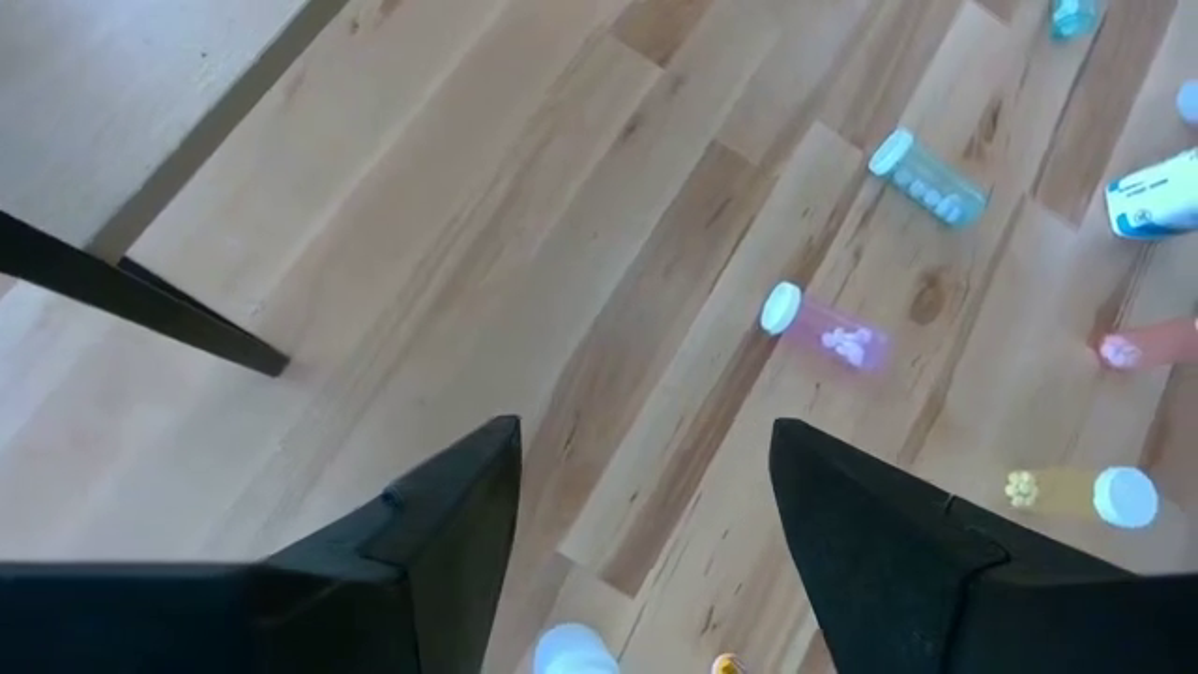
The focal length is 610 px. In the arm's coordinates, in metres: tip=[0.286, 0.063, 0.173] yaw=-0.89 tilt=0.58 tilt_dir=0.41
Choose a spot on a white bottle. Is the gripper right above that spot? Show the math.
White bottle: at (564, 646)
Going straight down, the gripper lands at: (558, 464)
Error right in the picture ≈ 0.003 m
Error up in the picture ≈ -0.081 m
Picture right, in the arm's axes = (cos(yaw), sin(yaw)) = (cos(-0.89), sin(-0.89)) = (0.629, -0.777)
Picture up, in the arm's axes = (-sin(yaw), cos(yaw)) = (0.777, 0.629)
Move = error right · picture right + error up · picture up = 0.003 · (0.629, -0.777) + (-0.081) · (0.777, 0.629) = (-0.061, -0.053) m
Goal = tip + move = (0.286, 0.063) + (-0.061, -0.053) = (0.225, 0.010) m
Distance to move = √((-0.061)² + (-0.053)²) = 0.081 m
Lined up (within 0.02 m)? 0.081 ≥ 0.02, so no
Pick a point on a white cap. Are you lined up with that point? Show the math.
White cap: at (1125, 489)
Going straight down, the gripper lands at: (558, 464)
Error right in the picture ≈ 0.253 m
Error up in the picture ≈ -0.013 m
Picture right, in the arm's axes = (cos(yaw), sin(yaw)) = (cos(-0.89), sin(-0.89)) = (0.629, -0.777)
Picture up, in the arm's axes = (-sin(yaw), cos(yaw)) = (0.777, 0.629)
Move = error right · picture right + error up · picture up = 0.253 · (0.629, -0.777) + (-0.013) · (0.777, 0.629) = (0.149, -0.205) m
Goal = tip + move = (0.286, 0.063) + (0.149, -0.205) = (0.435, -0.142) m
Distance to move = √(0.149² + (-0.205)²) = 0.253 m
Lined up (within 0.02 m)? 0.253 ≥ 0.02, so no
